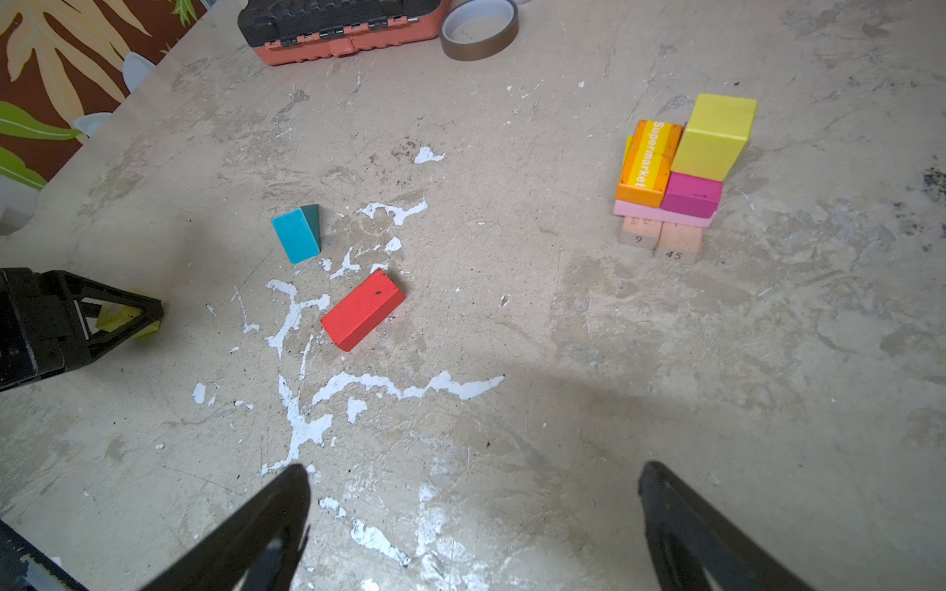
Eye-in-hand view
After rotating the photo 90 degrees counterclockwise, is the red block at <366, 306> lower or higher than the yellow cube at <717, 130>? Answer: lower
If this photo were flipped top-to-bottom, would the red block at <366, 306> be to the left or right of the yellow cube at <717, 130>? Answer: left
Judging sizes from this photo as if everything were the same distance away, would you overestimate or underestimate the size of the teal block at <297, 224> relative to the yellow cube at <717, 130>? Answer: underestimate
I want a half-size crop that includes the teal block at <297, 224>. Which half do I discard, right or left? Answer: right
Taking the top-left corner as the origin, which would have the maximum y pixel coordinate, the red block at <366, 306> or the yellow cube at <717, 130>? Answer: the red block
